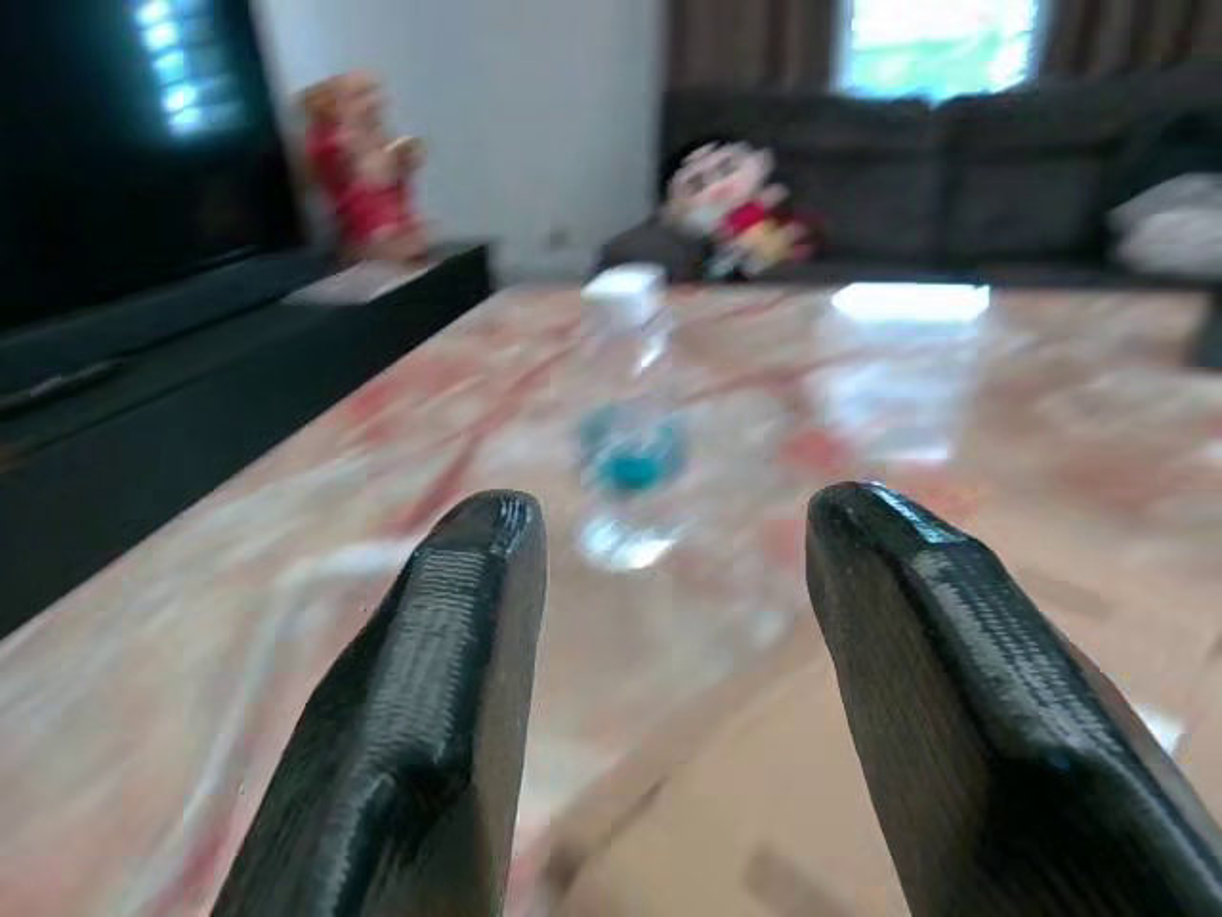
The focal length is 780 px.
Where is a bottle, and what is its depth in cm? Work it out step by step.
Location: (631, 434)
Edge pixels: (632, 266), (632, 568)
Size in the image = 568 - 266 = 302 px
Actual size ~ 14.4 cm
Distance from the camera = focal length * actual size / size in the image = 780 * 14.4 / 302 = 37.2 cm
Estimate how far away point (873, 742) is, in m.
0.083
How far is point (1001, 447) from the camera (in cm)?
48.1
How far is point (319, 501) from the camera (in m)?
0.464
